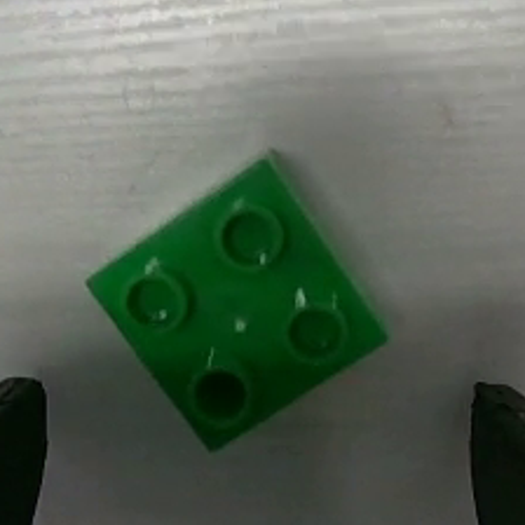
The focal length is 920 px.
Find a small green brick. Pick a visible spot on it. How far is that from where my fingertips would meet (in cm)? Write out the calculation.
Where the fingertips would meet: at (253, 403), depth ≈ 14.9 cm
Small green brick: at (235, 301), depth ≈ 13.0 cm
Ahead = object depth - fingertip depth = 13.0 - 14.9 = -1.9 cm
Right of the fingertips ≈ -0.2 cm
Down from the fingertips ≈ -1.7 cm
Straight-line distance = √(ahead² + right² + down²) = √((-1.9)² + (-0.2)² + (-1.7)²) = 2.6 cm
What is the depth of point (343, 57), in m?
0.141
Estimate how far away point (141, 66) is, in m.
0.142
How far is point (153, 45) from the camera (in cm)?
14.1
